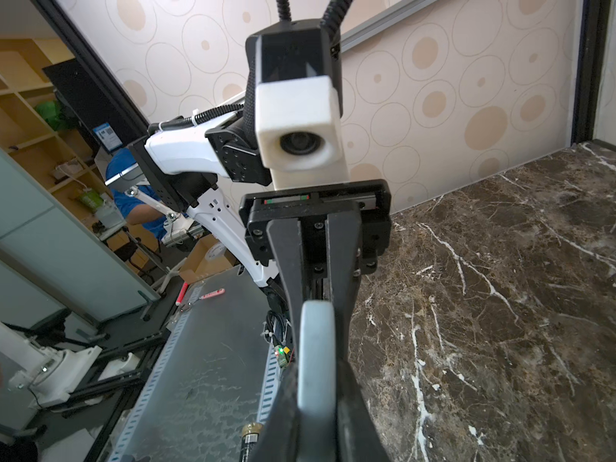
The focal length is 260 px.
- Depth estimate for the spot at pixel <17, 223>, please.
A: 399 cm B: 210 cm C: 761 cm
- B
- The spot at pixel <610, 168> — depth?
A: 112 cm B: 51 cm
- B
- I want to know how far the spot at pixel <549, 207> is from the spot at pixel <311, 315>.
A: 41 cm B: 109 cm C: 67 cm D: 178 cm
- C
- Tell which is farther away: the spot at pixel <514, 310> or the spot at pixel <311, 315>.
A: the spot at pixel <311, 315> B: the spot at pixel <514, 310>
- B
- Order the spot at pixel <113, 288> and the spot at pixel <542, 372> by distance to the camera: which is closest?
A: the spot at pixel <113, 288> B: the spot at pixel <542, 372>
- B
